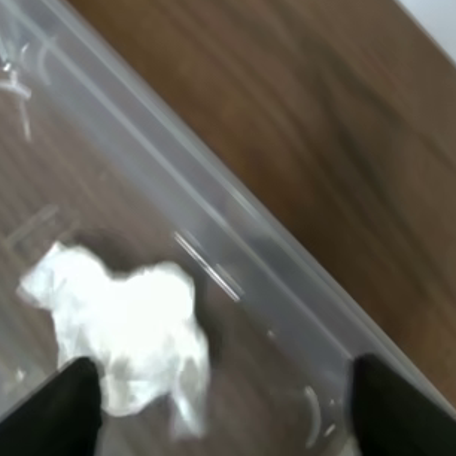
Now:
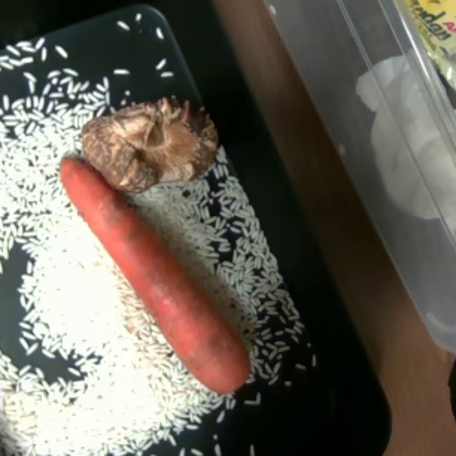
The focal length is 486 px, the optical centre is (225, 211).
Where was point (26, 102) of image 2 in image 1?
out of view
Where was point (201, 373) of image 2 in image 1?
out of view
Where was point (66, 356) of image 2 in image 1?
out of view
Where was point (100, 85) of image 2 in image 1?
out of view
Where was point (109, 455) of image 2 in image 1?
out of view
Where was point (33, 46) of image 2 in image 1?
out of view
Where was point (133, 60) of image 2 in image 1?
out of view
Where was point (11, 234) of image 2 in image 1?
out of view
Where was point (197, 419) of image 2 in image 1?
out of view
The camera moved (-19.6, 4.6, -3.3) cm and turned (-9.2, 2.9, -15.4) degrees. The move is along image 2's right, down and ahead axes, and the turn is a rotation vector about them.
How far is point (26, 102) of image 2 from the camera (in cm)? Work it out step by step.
In image 1: out of view, so can't triangulate
Depth ≈ 23.0 cm
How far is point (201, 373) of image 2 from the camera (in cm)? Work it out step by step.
In image 1: out of view, so can't triangulate
Depth ≈ 22.7 cm
